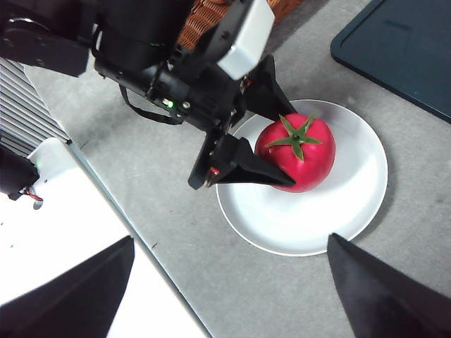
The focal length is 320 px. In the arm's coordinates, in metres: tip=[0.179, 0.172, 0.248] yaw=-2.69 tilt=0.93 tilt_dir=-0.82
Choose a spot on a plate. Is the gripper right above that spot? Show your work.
Plate: pixel (285, 223)
Spot straight below the gripper: (314, 304)
Gap right in the image ≈ -0.020 m
Gap up in the image ≈ 0.081 m
Image right, in the arm's axes = (cos(yaw), sin(yaw)) = (cos(-2.69), sin(-2.69)) = (-0.900, -0.436)
Image up, in the arm's axes = (-sin(yaw), cos(yaw)) = (0.436, -0.900)
Move = gap right × image right + gap up × image up = -0.020 × (-0.900, -0.436) + 0.081 × (0.436, -0.900) = (0.053, -0.064) m
New position = tip + move = (0.179, 0.172) + (0.053, -0.064) = (0.232, 0.108) m
Length of the move = √(0.053² + (-0.064)²) = 0.083 m
Lined up (within 0.02 m)? 0.083 ≥ 0.02, so no
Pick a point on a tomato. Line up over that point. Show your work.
Tomato: pixel (298, 144)
Spot straight below the gripper: (314, 304)
Gap right in the image ≈ 0.014 m, ignoring height (the point only appears left of the landing spot because of the viewpoint)
Gap up in the image ≈ 0.125 m
Image right, in the arm's axes = (cos(yaw), sin(yaw)) = (cos(-2.69), sin(-2.69)) = (-0.900, -0.436)
Image up, in the arm's axes = (-sin(yaw), cos(yaw)) = (0.436, -0.900)
Move = gap right × image right + gap up × image up = 0.014 × (-0.900, -0.436) + 0.125 × (0.436, -0.900) = (0.042, -0.119) m
New position = tip + move = (0.179, 0.172) + (0.042, -0.119) = (0.221, 0.053) m
Length of the move = √(0.042² + (-0.119)²) = 0.126 m
Already lined up (within 0.02 m)? 0.126 ≥ 0.02, so no
